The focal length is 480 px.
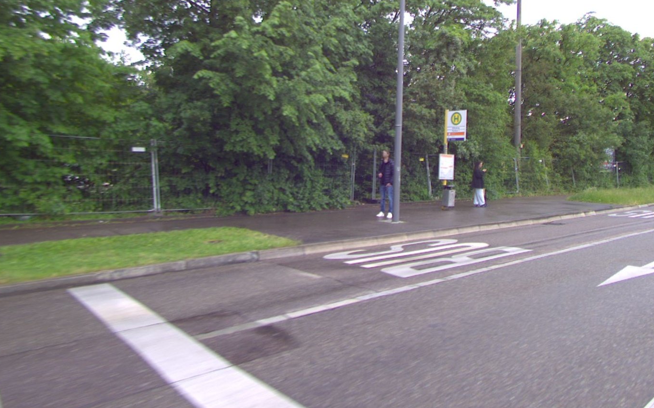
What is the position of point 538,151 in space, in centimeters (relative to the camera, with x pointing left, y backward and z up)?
(-1152, -2566, 274)

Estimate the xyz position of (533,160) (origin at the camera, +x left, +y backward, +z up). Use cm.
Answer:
(-1122, -2572, 230)

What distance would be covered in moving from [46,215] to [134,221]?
1.86 meters

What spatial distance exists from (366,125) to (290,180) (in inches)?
177

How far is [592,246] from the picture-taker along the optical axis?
32.4ft

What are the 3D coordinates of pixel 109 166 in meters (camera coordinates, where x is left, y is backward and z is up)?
(5.74, -12.57, 0.97)

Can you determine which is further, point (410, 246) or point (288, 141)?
point (288, 141)

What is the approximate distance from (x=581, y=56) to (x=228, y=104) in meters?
28.2

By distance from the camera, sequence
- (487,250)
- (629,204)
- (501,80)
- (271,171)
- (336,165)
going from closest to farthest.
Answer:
(487,250) < (271,171) < (336,165) < (629,204) < (501,80)

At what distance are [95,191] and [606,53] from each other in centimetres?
4434

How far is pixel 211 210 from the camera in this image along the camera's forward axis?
43.8 ft

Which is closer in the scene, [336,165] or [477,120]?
[336,165]

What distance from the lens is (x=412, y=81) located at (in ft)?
58.3

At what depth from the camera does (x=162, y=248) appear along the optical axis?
27.1ft

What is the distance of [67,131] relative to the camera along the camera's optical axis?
10739 millimetres

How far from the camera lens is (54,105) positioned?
11.9 meters

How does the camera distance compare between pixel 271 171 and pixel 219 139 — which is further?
pixel 271 171

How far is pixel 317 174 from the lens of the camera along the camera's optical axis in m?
15.8

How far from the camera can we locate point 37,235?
941 cm

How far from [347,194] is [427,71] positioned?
17.8ft

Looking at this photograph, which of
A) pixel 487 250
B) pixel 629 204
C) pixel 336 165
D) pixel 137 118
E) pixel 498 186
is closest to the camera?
pixel 487 250

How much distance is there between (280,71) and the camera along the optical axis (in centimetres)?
1348

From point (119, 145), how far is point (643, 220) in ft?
52.9
